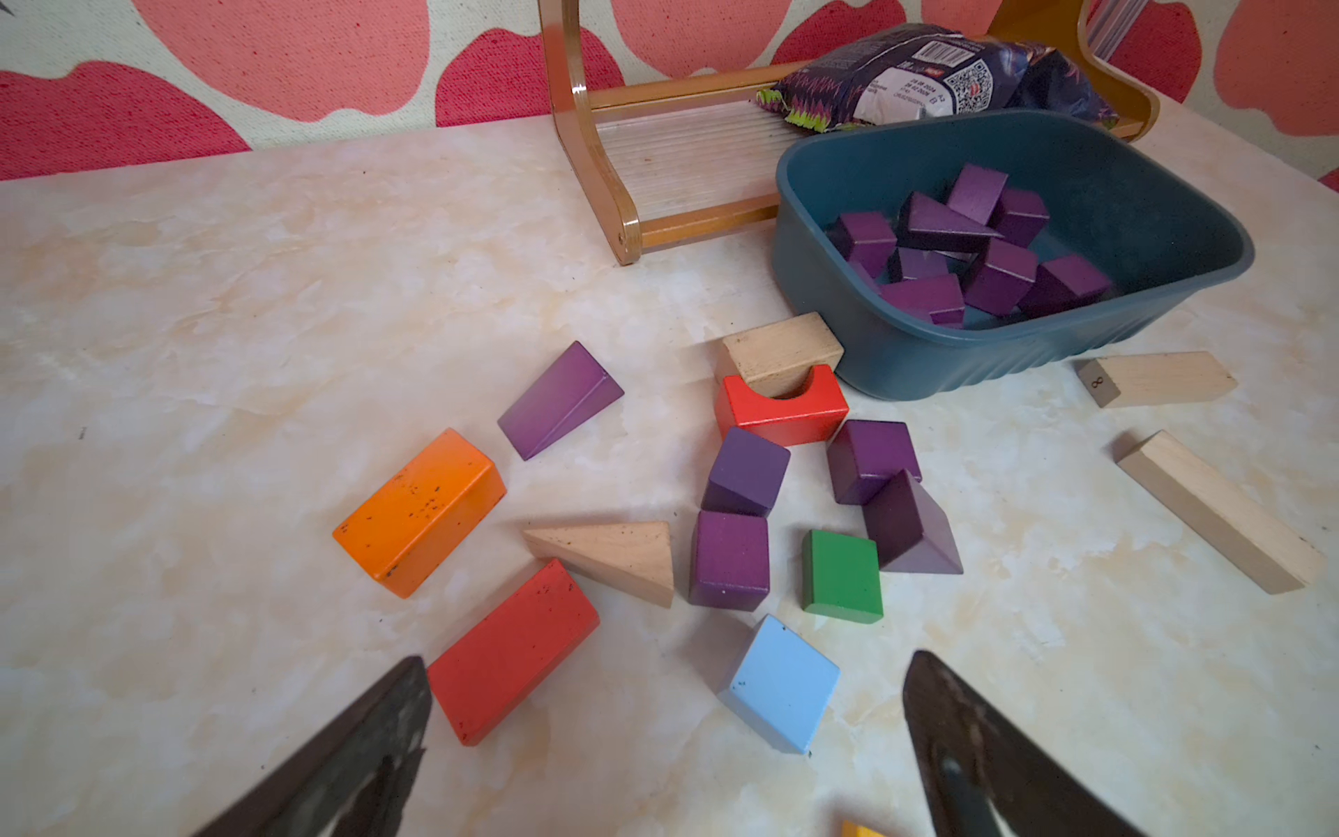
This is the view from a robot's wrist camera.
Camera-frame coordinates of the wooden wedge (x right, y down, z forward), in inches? (-0.8, 2.2, 7.3)
